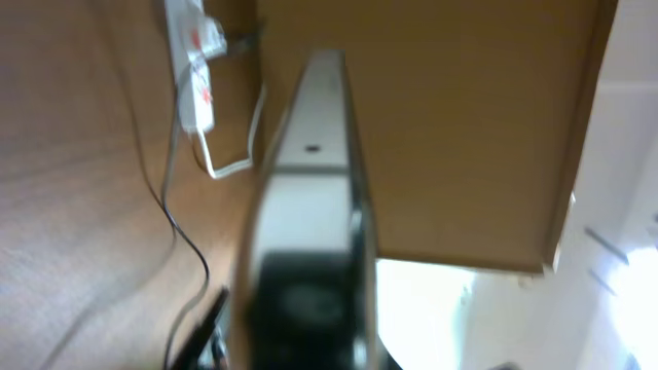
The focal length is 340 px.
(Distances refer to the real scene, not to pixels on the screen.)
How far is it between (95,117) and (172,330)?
1.000 ft

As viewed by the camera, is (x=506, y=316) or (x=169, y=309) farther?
(x=506, y=316)

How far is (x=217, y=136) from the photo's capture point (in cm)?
59.2

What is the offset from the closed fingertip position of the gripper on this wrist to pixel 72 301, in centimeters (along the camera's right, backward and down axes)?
(-23.1, -20.3, 7.1)

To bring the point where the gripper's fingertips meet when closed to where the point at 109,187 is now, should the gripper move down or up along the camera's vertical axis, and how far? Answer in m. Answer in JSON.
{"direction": "up", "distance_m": 0.031}

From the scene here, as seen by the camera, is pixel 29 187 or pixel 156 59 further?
pixel 156 59

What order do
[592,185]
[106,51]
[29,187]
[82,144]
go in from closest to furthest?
1. [29,187]
2. [82,144]
3. [106,51]
4. [592,185]

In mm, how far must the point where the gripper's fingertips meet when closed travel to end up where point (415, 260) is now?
875

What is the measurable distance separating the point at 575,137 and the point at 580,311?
2.451m

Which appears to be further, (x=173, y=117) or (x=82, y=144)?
(x=173, y=117)

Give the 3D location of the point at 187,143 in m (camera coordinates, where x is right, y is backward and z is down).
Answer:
(-0.210, -0.492, -0.062)

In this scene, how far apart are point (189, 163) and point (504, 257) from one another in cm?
81.2

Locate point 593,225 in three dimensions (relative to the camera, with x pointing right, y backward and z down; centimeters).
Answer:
(183.1, -229.0, 28.0)

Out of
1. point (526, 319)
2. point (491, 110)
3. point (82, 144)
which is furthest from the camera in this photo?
point (526, 319)

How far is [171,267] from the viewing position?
1.502ft

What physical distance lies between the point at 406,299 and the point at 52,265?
8.775ft

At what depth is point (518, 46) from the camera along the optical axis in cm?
73.6

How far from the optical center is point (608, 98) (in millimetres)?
2017

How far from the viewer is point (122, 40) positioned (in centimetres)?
35.2

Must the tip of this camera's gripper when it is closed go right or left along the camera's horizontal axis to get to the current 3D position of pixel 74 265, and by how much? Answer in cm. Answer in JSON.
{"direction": "left", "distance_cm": 23.0}

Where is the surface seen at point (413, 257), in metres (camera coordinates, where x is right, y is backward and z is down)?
(0.232, -0.921, 0.199)

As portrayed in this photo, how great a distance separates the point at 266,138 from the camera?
886 millimetres

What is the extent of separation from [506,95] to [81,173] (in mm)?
809

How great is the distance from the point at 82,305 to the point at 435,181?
740 millimetres

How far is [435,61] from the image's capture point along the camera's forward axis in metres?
0.762

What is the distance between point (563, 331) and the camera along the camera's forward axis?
2.586 m

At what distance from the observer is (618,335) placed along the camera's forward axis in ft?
8.280
